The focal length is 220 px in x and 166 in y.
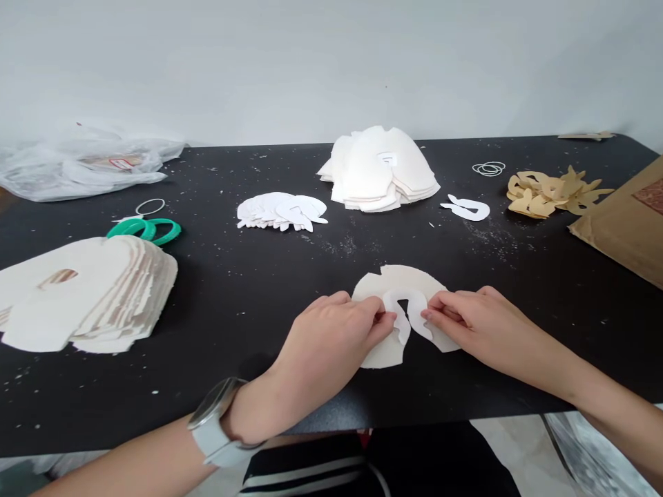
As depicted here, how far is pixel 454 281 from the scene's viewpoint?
0.24 meters

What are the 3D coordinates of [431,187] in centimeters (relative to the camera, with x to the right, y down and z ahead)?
(16.4, -13.3, 32.6)

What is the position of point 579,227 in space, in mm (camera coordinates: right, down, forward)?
(355, -40, 248)

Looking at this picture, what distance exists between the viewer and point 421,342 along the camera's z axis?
213mm

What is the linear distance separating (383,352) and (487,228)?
0.27 m

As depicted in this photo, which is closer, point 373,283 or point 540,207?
point 373,283

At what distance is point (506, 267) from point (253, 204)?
387mm

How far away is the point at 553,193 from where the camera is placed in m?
0.29

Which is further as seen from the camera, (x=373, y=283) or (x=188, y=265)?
(x=188, y=265)

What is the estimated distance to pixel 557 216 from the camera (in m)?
0.28

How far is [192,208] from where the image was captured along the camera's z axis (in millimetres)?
401

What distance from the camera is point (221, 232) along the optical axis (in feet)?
1.17

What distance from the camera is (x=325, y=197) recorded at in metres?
0.37

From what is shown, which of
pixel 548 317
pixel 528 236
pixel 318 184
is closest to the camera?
pixel 548 317

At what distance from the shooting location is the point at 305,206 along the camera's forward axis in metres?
0.35

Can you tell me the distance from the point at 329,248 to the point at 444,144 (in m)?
0.42

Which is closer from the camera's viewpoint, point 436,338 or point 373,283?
point 436,338

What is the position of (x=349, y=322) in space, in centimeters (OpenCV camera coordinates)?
(1.7, 8.3, 18.1)

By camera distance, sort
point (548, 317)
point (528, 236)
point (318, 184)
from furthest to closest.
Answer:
point (318, 184) > point (528, 236) > point (548, 317)

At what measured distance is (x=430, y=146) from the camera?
0.44m

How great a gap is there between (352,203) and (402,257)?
14.1cm

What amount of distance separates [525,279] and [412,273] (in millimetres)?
143

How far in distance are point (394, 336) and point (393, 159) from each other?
0.32 metres
